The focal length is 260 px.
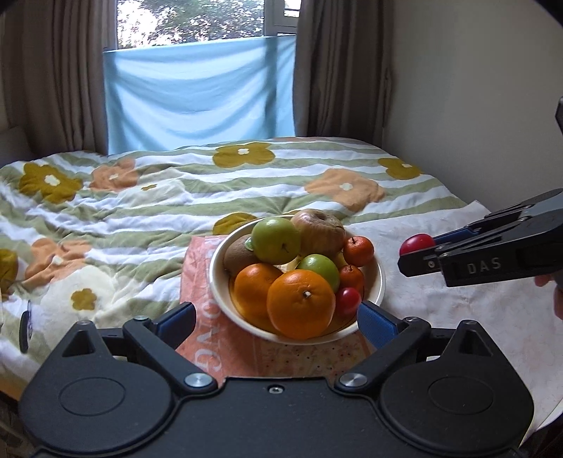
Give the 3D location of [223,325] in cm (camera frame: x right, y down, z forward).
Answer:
(-5.6, 8.5, 26.4)

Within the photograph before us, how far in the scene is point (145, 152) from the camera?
106.7cm

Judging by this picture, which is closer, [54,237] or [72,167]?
[54,237]

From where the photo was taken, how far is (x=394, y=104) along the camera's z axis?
1.264 m

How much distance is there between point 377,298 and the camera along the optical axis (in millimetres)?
257

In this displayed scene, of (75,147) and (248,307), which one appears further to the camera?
(75,147)

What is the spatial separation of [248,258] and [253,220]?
46.0 cm

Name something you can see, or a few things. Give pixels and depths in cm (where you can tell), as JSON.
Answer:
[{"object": "bowl", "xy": [382, 282], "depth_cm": 27.5}, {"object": "red fruit", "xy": [417, 244]}]

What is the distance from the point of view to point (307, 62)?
117.0 cm

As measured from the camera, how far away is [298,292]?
20.7 cm

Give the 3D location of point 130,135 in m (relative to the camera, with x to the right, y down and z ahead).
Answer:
(-0.866, -0.648, 1.287)

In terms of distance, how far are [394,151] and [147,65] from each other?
5.002 feet

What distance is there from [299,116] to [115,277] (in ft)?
4.302

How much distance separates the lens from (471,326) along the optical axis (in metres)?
0.079

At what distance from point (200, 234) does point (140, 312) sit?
11.52 inches

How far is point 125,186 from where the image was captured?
2.995 feet

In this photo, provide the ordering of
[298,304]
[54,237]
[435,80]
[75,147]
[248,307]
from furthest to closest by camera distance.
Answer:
1. [75,147]
2. [435,80]
3. [54,237]
4. [248,307]
5. [298,304]
